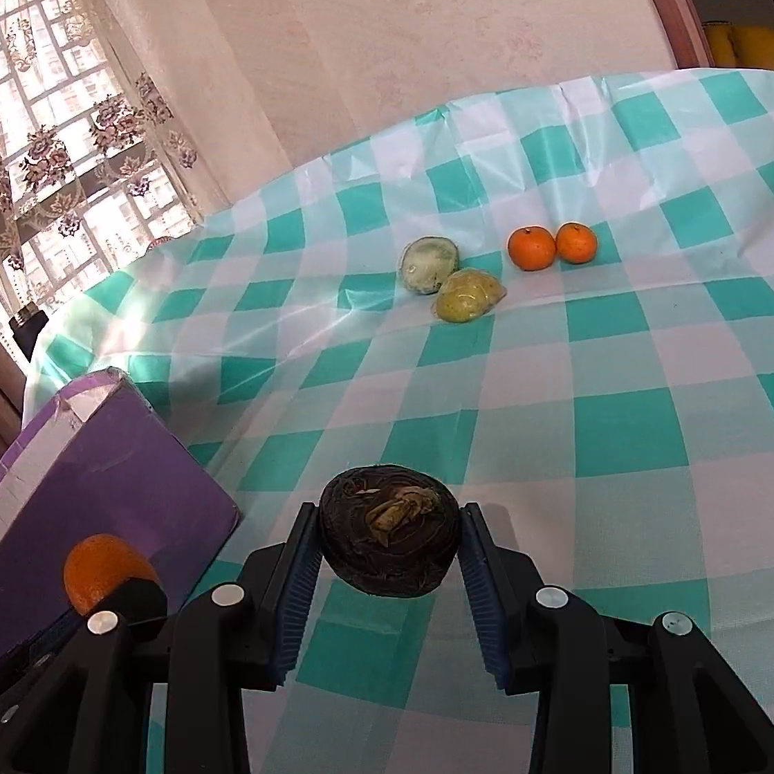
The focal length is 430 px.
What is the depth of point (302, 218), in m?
0.485
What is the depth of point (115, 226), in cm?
97.4
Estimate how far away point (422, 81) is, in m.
0.733
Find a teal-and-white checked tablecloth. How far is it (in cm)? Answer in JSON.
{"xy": [698, 395], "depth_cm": 18.5}
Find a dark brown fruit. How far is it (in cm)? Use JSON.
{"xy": [391, 541], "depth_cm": 10.7}
